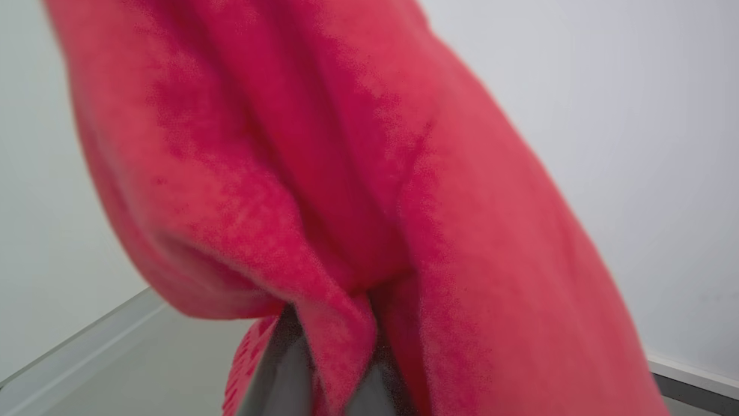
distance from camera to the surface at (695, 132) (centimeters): 46.0
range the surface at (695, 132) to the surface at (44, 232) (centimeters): 91.7
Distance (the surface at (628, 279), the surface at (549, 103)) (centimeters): 29.5
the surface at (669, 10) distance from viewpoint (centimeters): 42.8
